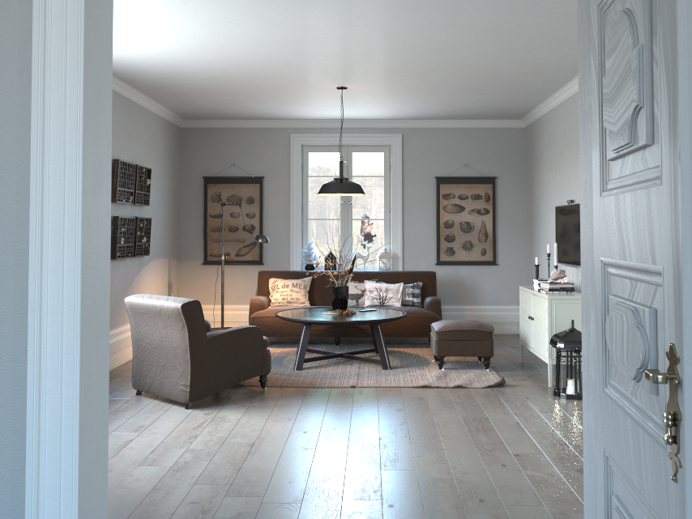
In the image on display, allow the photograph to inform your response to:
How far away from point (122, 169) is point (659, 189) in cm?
624

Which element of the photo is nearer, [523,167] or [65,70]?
[65,70]

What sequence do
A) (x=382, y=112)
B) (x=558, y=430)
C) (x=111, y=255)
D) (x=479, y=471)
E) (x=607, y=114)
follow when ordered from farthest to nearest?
(x=382, y=112), (x=111, y=255), (x=558, y=430), (x=479, y=471), (x=607, y=114)

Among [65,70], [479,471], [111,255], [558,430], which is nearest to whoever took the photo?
[65,70]

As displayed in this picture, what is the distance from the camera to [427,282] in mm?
8582

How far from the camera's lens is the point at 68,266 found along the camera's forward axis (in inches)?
79.3

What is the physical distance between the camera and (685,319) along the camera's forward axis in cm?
126

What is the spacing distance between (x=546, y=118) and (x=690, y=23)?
705 centimetres

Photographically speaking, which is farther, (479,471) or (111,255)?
(111,255)

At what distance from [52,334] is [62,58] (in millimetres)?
771

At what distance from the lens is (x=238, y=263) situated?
9241 millimetres

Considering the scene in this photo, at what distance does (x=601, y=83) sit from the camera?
1.90m

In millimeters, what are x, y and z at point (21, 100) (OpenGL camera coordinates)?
(-914, 447, -2025)

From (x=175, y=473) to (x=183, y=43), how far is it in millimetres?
3201

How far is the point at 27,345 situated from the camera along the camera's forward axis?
2.04 m

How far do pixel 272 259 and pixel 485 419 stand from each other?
4.80m

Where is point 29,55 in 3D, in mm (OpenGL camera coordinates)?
(-889, 574, -2021)

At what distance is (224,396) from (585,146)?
422 centimetres

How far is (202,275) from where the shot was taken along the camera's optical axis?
9.31m

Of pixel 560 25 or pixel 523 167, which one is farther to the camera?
pixel 523 167

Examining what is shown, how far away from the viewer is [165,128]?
28.2ft

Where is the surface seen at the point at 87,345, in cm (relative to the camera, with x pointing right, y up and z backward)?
(-75, -25, -208)

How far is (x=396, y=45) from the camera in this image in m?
5.46
